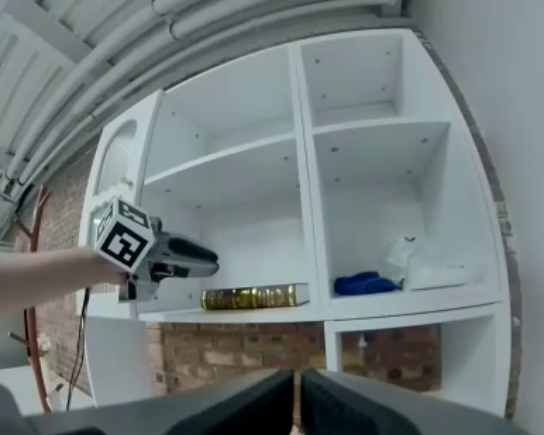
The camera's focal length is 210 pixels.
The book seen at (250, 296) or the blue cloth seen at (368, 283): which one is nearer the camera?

blue cloth

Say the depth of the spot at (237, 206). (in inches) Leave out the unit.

26.5

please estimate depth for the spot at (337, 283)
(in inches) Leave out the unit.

16.6

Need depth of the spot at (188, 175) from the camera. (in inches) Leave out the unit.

19.2

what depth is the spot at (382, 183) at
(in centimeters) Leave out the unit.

53.7

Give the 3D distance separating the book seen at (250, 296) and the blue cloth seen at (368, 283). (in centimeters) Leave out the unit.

23.1

